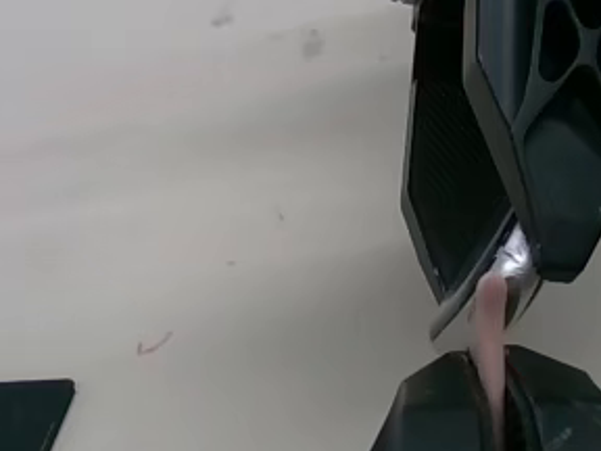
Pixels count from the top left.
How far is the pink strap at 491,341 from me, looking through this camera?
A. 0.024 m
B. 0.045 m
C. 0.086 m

C.

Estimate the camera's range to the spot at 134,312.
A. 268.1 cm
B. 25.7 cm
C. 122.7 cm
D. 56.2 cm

B.

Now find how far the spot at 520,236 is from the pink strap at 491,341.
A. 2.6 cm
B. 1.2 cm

A.

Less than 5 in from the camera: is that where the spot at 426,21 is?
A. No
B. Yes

A.

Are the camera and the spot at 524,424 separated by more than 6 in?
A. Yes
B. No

B.

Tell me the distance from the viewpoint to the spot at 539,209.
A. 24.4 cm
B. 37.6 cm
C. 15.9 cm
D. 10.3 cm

D.

